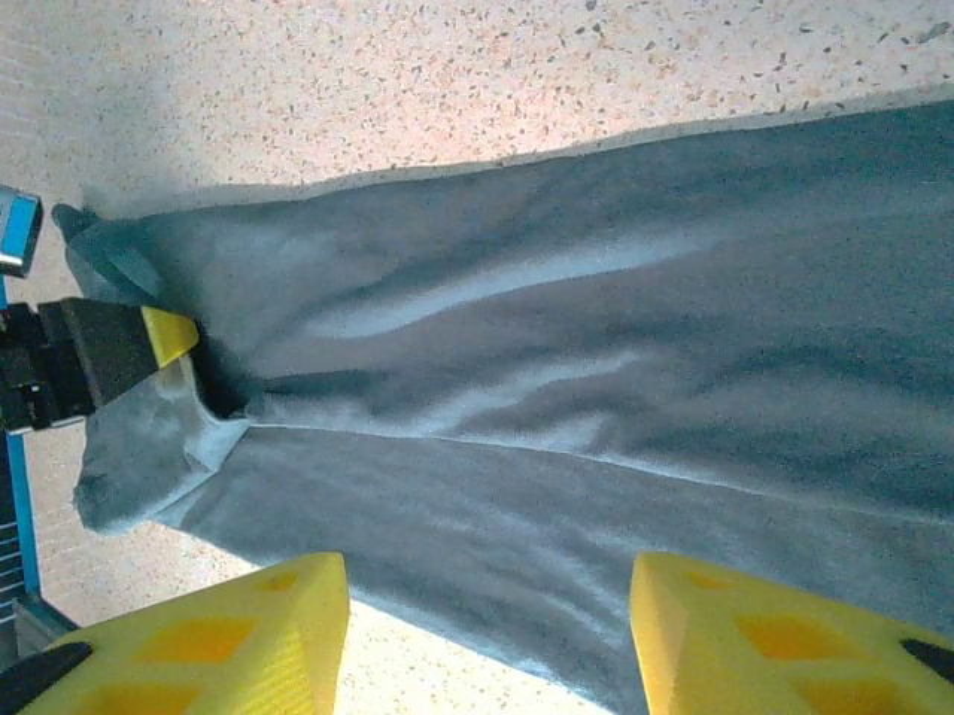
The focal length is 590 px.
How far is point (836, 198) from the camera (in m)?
0.179
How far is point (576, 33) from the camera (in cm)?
21.8
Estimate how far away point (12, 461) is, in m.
0.634
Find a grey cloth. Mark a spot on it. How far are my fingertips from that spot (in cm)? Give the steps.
Where the fingertips would meet: pixel (487, 580), depth ≈ 9.3 cm
Grey cloth: pixel (492, 386), depth ≈ 25.8 cm
Ahead = object depth − fingertip depth = 25.8 − 9.3 = 16.5 cm
Right of the fingertips ≈ 0.5 cm
Down from the fingertips ≈ -2.4 cm
Distance = √(ahead² + right² + down²) = √(16.5² + 0.5² + (-2.4)²) = 16.7 cm
